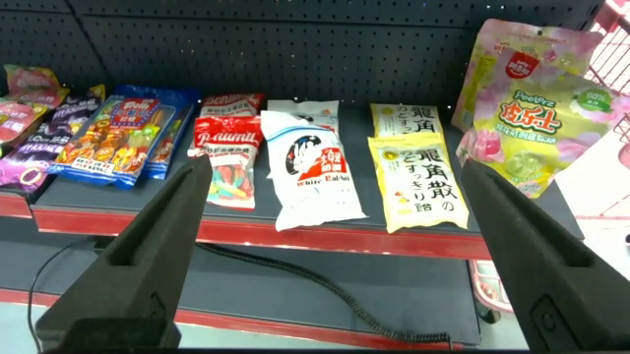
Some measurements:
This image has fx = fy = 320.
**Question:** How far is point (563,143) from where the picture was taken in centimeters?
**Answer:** about 44.6 cm

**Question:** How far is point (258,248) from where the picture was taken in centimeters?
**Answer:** about 88.9 cm

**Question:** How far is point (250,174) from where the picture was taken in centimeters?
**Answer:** about 54.0 cm

